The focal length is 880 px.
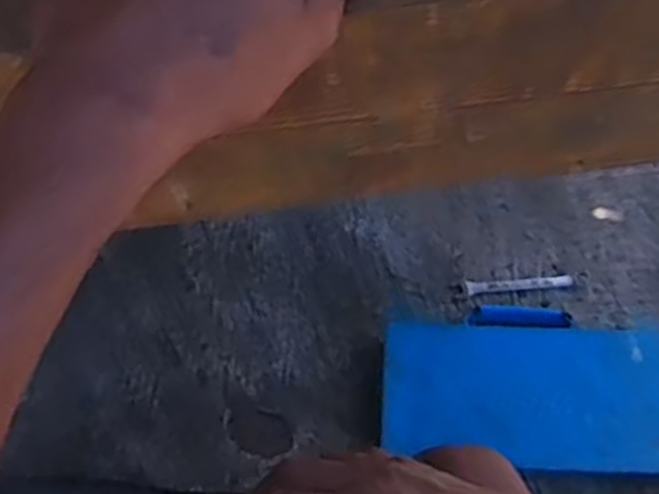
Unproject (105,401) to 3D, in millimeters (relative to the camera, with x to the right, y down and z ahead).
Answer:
(-250, 171, 991)

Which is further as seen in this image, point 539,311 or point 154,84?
point 539,311

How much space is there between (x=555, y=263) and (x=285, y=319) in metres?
0.323

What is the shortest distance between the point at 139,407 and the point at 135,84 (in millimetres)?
766

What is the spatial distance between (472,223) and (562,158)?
2.040ft

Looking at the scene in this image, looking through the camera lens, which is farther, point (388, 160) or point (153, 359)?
point (153, 359)

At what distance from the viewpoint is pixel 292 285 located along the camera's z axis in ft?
3.417

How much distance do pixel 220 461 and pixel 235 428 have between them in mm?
39

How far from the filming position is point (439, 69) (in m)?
0.353

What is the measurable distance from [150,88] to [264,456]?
2.390ft

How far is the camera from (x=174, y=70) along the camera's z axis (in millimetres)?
275

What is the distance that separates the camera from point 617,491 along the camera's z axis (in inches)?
36.24

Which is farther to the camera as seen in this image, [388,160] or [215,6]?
[388,160]

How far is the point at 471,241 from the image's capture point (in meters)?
1.051

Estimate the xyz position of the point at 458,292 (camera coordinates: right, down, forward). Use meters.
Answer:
(0.149, 0.052, 1.017)

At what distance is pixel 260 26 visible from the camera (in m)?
0.283

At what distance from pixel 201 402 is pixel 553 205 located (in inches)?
18.75

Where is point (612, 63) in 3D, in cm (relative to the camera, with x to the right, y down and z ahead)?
(11.9, -7.7, 36.8)

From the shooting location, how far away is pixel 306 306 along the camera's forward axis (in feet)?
3.374

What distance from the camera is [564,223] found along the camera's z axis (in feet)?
3.466

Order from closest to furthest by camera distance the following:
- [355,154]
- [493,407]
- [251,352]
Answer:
[355,154]
[493,407]
[251,352]

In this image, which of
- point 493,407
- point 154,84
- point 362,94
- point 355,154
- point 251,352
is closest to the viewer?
point 154,84

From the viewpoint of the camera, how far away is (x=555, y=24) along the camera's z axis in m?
0.334
